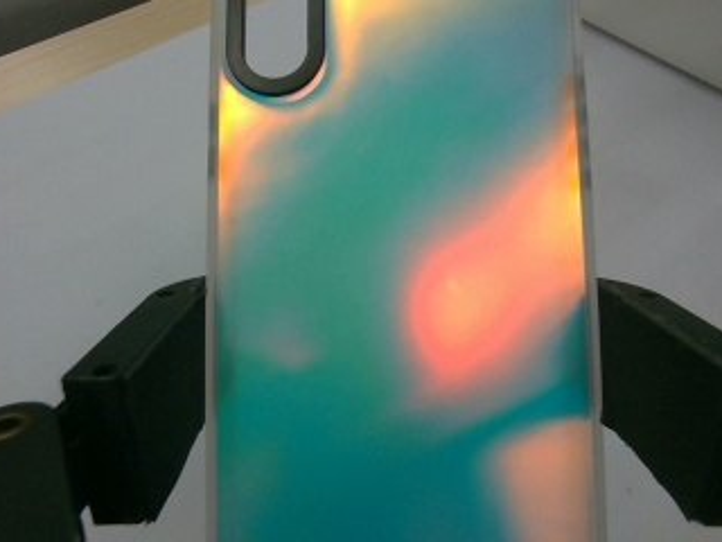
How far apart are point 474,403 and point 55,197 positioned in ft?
0.817

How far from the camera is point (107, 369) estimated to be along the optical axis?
0.217 ft

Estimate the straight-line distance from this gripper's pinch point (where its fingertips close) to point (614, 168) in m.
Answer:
0.206

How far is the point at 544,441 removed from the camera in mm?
81

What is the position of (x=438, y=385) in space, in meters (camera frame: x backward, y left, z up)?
(-0.078, -0.012, -0.018)

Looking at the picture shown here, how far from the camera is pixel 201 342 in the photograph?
0.083 metres

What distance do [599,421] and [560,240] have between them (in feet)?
0.104

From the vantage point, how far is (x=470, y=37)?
0.082 metres

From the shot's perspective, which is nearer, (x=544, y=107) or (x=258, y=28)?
(x=544, y=107)

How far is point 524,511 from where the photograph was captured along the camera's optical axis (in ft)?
0.266

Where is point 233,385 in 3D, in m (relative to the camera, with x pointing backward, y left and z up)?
(-0.077, 0.020, -0.018)

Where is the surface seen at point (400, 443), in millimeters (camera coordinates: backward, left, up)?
(-77, -6, -27)

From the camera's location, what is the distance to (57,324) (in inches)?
8.11

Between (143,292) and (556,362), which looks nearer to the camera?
(556,362)

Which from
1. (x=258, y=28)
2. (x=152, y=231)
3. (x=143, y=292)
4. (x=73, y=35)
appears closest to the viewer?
(x=143, y=292)

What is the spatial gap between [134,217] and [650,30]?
0.320 m

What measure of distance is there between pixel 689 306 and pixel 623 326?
6.59 inches

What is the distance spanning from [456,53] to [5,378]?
0.681ft

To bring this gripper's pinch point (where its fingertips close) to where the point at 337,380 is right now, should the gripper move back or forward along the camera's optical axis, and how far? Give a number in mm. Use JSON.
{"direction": "back", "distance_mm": 36}

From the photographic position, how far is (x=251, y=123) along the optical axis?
8.0 centimetres

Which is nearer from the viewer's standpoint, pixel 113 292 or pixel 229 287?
pixel 229 287

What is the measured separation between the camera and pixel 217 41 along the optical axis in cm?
8.2

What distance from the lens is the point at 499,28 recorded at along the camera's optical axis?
0.082m

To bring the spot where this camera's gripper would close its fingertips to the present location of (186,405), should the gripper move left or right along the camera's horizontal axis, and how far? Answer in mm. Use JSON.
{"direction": "left", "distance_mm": 37}

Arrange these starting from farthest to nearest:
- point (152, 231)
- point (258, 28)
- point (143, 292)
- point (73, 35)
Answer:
1. point (73, 35)
2. point (258, 28)
3. point (152, 231)
4. point (143, 292)

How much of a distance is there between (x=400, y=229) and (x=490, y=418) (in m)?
0.034

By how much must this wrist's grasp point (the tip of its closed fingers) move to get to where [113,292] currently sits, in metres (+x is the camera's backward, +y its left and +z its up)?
(-0.102, 0.118, -0.002)
